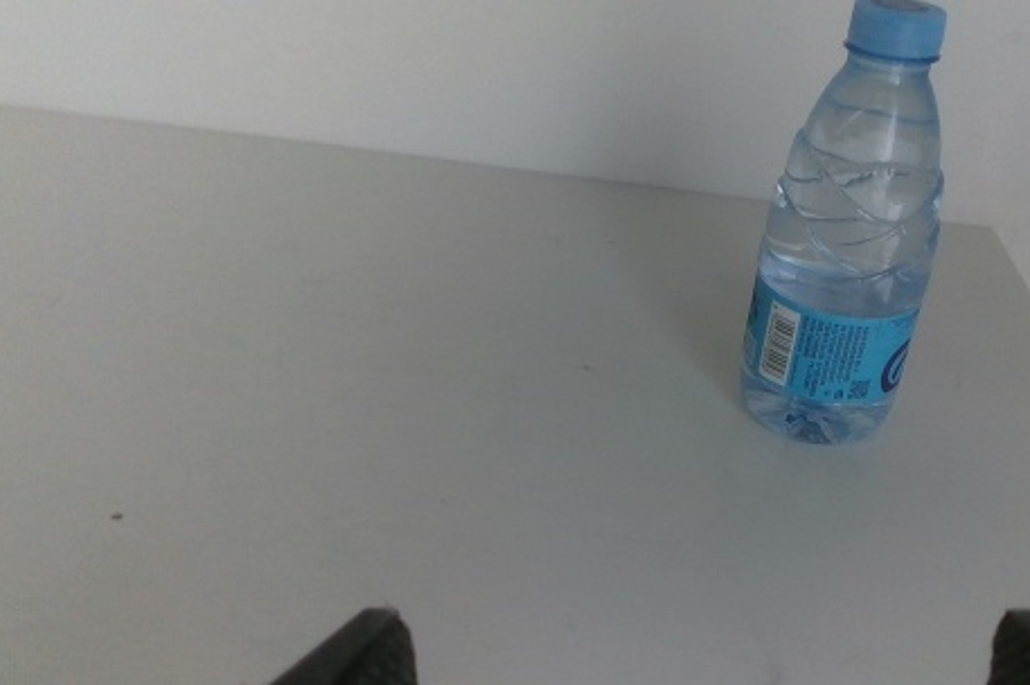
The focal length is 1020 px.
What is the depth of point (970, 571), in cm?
37.0
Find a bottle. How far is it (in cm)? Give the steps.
Position in the image: (850, 233)
Edge pixels: (773, 200), (936, 239)
Span in the image = √((936 - 773)² + (239 - 200)²) = 168 px
True span ≈ 6.2 cm
Depth = focal length · true span / span in the image = 1020 · 6.2 / 168 = 37.6 cm
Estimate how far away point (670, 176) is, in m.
0.644
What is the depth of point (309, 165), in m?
0.602
